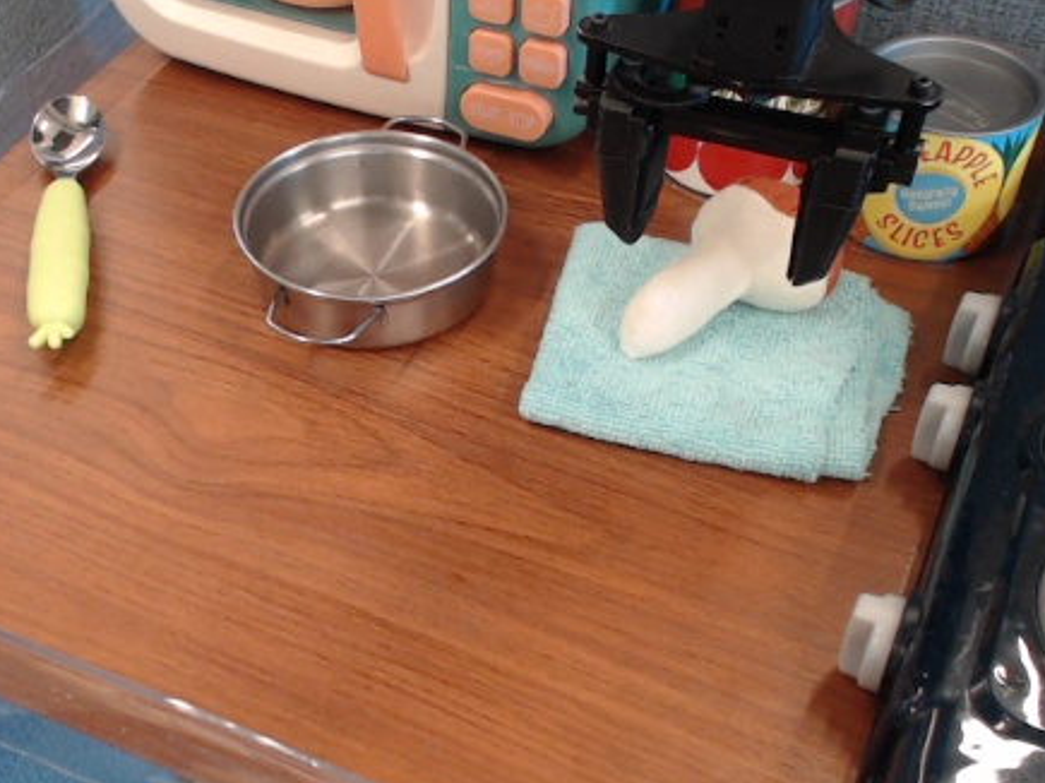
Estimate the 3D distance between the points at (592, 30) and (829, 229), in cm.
9.0
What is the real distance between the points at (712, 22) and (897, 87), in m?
0.054
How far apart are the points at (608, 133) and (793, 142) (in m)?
0.053
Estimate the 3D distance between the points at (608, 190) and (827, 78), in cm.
7.4
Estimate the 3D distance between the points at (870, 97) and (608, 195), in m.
0.085
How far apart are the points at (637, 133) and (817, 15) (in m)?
0.060
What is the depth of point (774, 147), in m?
0.422
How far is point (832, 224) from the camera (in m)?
0.421
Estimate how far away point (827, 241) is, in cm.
42.7
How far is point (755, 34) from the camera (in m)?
0.392
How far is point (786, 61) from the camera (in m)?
0.394
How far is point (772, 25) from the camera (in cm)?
38.8
